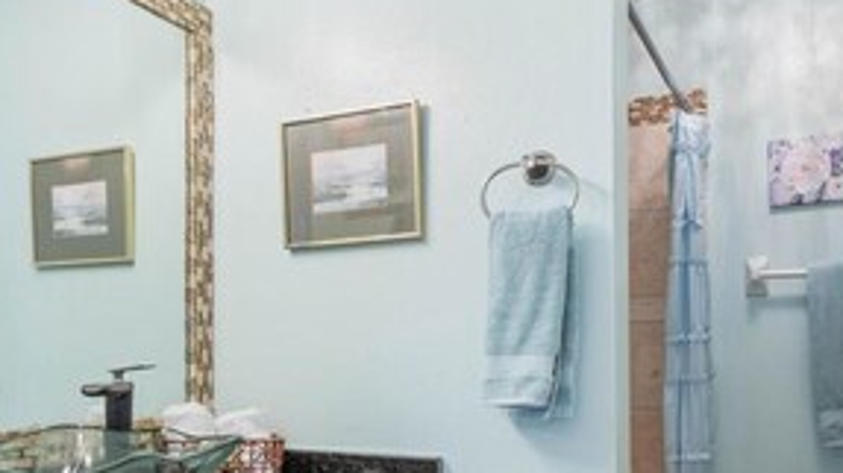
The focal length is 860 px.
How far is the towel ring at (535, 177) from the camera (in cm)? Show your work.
Endpoints: (478, 192), (580, 185)
Actual size ≈ 18.7 cm
Size in pixels = √((580 - 478)² + (192 - 185)²) = 102 px
Distance from the camera = focal length · actual size / size in pixels = 860 · 18.7 / 102 = 157.7 cm
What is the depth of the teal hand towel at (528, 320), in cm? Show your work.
Endpoints: (532, 207), (524, 411)
Actual size ≈ 36.1 cm
Size in pixels = √((532 - 524)² + (411 - 207)²) = 204 px
Distance from the camera = focal length · actual size / size in pixels = 860 · 36.1 / 204 = 152.2 cm
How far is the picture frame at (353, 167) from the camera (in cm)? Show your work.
Endpoints: (353, 111), (353, 246)
Actual size ≈ 27.5 cm
Size in pixels = 246 - 111 = 135 px
Distance from the camera = focal length · actual size / size in pixels = 860 · 27.5 / 135 = 175.2 cm
